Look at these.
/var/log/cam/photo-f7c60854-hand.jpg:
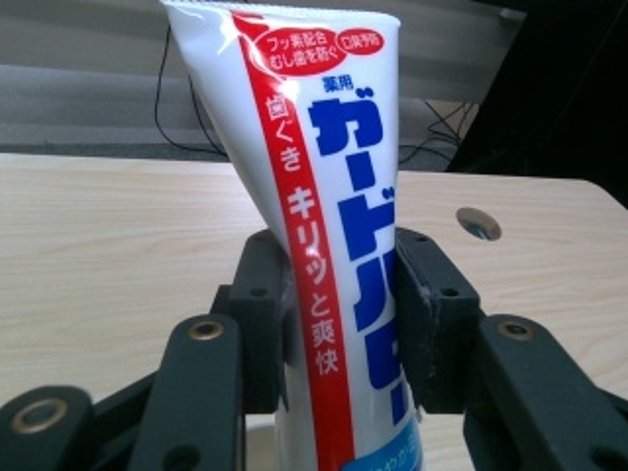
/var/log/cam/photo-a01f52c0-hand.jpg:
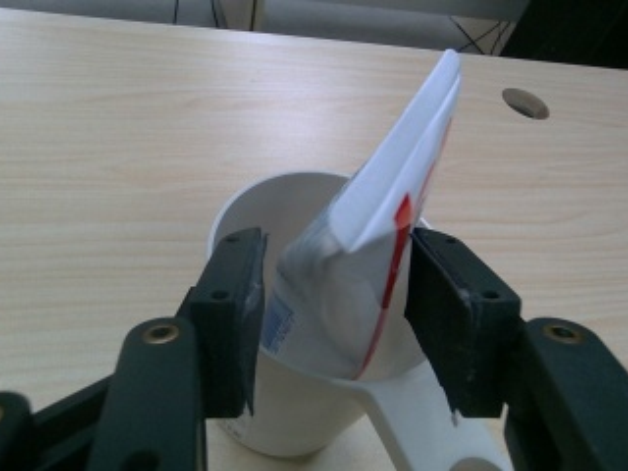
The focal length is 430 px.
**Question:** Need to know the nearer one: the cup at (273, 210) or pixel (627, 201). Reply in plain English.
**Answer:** Of the cup at (273, 210) and pixel (627, 201), the shallower in depth is the cup at (273, 210).

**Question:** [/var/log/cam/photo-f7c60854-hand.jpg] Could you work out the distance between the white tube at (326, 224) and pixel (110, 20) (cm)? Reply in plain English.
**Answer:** From the white tube at (326, 224) to pixel (110, 20) it is 135.6cm.

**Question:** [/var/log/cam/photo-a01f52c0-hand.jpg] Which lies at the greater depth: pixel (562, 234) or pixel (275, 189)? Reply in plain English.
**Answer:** Comparing how far pixel (562, 234) and pixel (275, 189) are from the camera, the farther is pixel (562, 234).

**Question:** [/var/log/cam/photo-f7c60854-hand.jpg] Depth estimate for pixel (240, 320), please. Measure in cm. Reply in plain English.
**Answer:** Pixel (240, 320) appears at a camera distance of 7.5cm.

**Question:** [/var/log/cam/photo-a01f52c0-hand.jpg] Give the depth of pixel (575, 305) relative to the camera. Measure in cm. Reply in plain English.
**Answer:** The picture puts pixel (575, 305) at a depth of 27.3cm.

